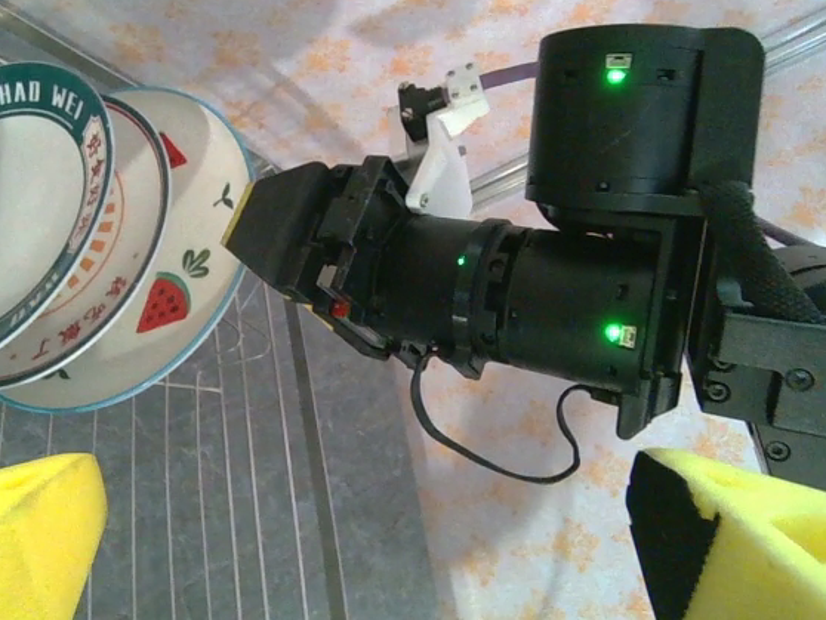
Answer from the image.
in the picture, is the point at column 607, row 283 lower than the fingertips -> No.
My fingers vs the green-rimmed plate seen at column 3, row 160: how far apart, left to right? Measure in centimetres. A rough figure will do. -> Left: 20 centimetres.
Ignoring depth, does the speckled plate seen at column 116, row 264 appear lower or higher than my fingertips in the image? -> Higher.
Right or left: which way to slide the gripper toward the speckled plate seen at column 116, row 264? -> Left.
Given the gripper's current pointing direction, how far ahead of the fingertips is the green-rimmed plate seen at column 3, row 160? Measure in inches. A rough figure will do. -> Approximately 9 inches.
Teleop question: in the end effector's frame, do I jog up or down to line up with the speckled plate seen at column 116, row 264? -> Down.
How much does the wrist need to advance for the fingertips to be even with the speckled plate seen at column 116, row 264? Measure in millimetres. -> Approximately 198 millimetres.
